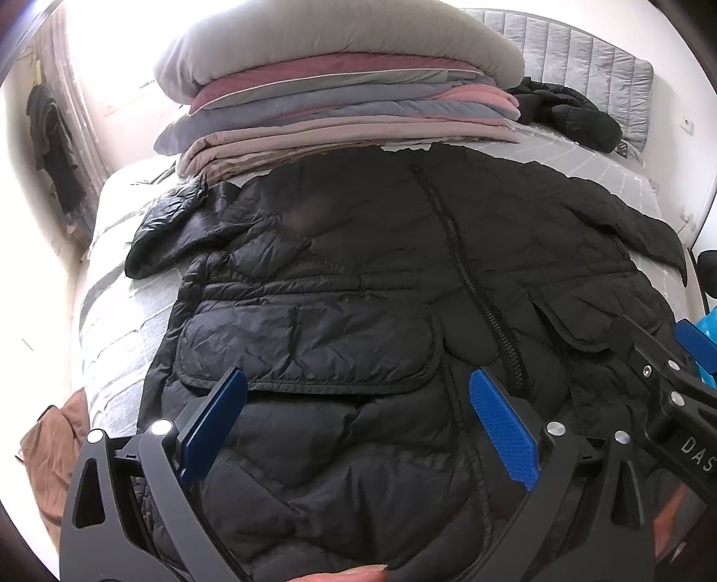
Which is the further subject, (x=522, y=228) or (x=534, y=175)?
(x=534, y=175)

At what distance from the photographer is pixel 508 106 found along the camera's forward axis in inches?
23.41

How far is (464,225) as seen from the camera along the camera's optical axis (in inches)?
10.31

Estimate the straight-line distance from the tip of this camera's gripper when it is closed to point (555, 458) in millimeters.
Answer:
98

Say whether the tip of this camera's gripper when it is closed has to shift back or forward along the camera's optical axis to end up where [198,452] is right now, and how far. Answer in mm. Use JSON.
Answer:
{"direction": "back", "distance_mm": 67}

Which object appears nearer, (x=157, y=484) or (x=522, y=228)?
(x=157, y=484)

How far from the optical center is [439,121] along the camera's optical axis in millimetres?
607

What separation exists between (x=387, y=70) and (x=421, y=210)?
0.526m

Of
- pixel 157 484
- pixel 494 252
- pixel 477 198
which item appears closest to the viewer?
pixel 157 484

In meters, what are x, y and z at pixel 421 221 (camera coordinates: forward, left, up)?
(0.273, -0.068, 0.073)

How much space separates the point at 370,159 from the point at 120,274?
1.364 ft

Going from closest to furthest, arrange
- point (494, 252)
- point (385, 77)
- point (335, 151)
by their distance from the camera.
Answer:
point (494, 252) < point (335, 151) < point (385, 77)

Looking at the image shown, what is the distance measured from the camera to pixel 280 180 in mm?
364

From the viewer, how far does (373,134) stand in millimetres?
567

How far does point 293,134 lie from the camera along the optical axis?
553 millimetres

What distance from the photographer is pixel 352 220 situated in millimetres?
276

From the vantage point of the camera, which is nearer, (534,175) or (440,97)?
(534,175)

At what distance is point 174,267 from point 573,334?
1.255 feet

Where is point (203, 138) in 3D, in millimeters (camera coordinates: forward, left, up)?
(515, 361, 369)

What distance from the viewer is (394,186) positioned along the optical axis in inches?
13.08

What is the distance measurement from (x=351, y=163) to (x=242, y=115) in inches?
14.71

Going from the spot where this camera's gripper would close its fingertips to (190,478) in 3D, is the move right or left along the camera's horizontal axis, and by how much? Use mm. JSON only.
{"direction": "left", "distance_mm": 46}

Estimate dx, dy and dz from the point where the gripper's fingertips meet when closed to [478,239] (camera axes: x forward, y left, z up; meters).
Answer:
(0.111, -0.117, 0.085)

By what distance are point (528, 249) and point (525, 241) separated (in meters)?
0.014

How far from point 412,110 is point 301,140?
0.301 m

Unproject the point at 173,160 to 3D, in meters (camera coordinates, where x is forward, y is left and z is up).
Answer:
(0.795, 0.688, 0.501)

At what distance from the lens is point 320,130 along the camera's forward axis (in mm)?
559
